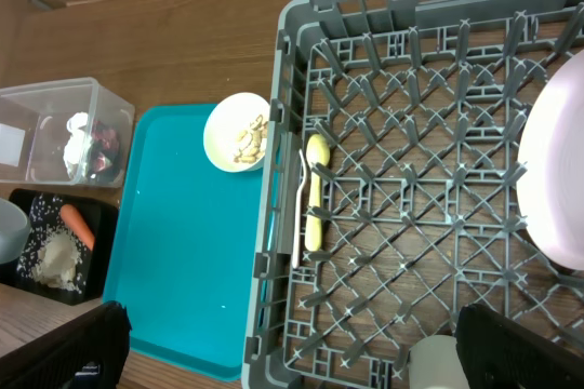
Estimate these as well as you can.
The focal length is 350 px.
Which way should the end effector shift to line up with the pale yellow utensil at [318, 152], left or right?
right

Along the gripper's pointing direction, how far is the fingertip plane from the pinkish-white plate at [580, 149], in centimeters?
22.5

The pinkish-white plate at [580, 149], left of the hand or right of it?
right

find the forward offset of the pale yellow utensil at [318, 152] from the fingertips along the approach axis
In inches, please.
14.7

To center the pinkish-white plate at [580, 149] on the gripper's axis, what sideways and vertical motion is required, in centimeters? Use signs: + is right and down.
[25.3, 2.1]

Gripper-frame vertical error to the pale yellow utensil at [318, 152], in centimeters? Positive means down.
7.4

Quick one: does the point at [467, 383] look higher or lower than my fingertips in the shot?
lower

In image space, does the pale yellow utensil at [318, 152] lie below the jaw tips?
no

